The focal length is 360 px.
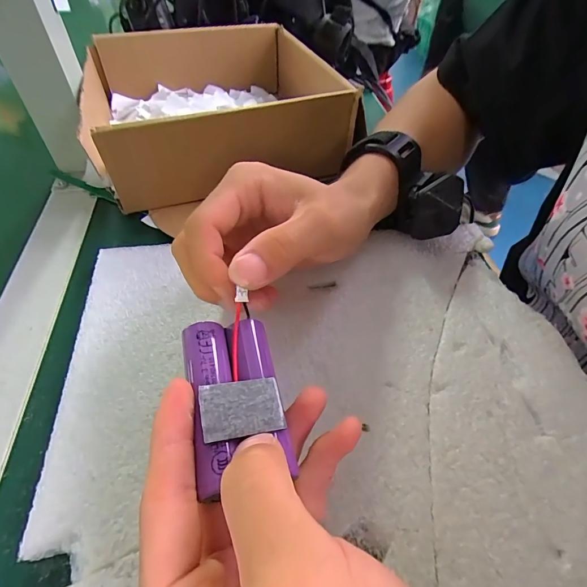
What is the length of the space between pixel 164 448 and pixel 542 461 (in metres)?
0.170

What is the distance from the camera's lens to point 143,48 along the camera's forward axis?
391 mm

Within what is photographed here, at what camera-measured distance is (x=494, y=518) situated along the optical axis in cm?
15.7

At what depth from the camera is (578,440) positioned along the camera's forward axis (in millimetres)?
177

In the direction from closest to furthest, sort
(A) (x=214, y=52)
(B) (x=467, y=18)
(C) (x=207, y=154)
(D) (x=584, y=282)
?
(D) (x=584, y=282) < (C) (x=207, y=154) < (A) (x=214, y=52) < (B) (x=467, y=18)

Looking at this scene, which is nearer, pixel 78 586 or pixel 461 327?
pixel 78 586

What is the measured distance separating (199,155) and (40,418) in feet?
0.658

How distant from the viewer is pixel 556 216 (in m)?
0.217

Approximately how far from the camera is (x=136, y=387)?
19.3cm

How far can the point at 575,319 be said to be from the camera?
0.214 m

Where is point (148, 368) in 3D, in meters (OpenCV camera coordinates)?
(-0.080, 0.042, 0.200)

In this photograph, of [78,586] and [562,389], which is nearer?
[78,586]

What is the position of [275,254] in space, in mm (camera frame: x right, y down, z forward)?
(-8, -17, 157)

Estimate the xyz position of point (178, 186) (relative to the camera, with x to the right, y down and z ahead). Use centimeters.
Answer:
(-9.2, -8.6, 29.2)

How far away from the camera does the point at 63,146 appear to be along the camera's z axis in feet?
1.022

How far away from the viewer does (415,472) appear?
0.557 feet

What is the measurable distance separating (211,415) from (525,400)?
6.35 inches

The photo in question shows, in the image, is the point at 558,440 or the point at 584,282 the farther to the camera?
the point at 584,282

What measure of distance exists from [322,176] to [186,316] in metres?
0.187

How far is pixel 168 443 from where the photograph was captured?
0.120m

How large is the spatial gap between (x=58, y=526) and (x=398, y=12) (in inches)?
56.80

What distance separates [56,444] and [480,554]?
19.3 cm

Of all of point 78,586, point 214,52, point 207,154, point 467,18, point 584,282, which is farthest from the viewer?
point 467,18
